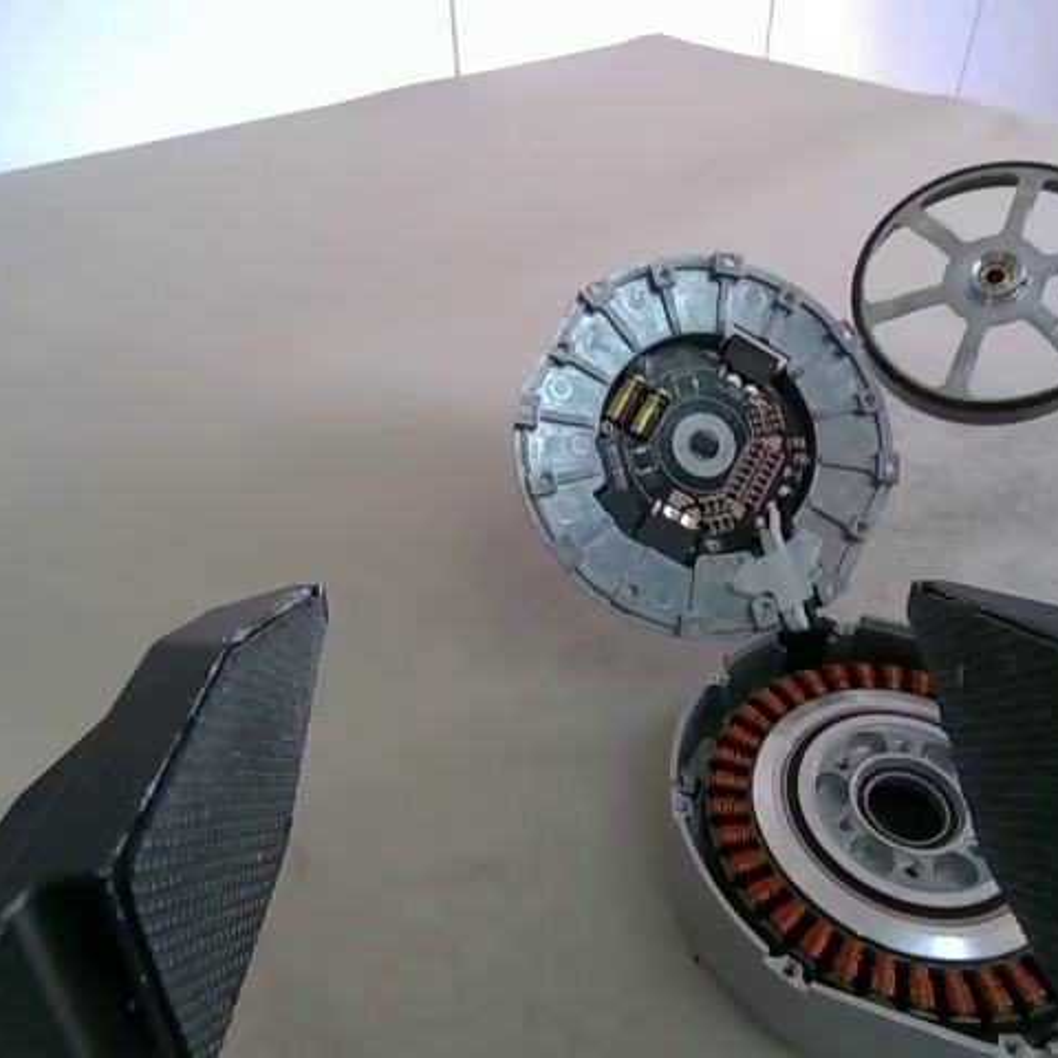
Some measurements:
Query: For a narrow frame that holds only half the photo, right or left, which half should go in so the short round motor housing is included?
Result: Right
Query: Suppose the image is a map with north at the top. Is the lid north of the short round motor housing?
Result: Yes
